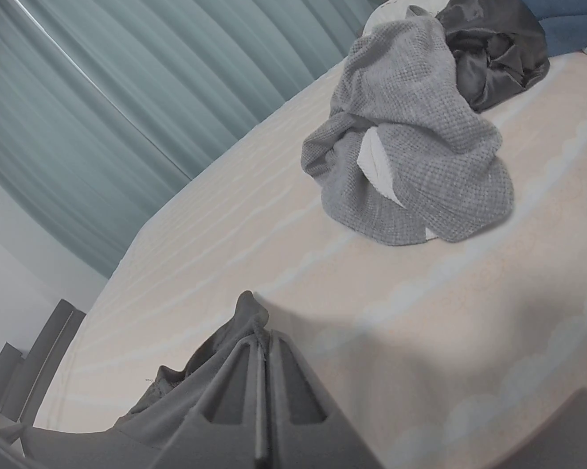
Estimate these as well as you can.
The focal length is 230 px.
Given the spot at pixel [149, 290] and the spot at pixel [83, 197], return the one farther from the camera. Format: JSON
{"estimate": "spot at pixel [83, 197]"}

The spot at pixel [335, 388] or the spot at pixel [362, 176], which one's closer? Format: JSON
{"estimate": "spot at pixel [335, 388]"}

Please identify which of the spot at pixel [73, 198] and the spot at pixel [174, 300] is nearest the camera. Format: JSON
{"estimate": "spot at pixel [174, 300]"}

Tell me the distance between the camera and the spot at pixel [193, 323]. Give it in cm. Format: JSON
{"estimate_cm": 25.5}

Distance from the spot at pixel [193, 323] to the spot at pixel [174, 300]? Give it in cm. Format: JSON
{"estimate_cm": 9.8}

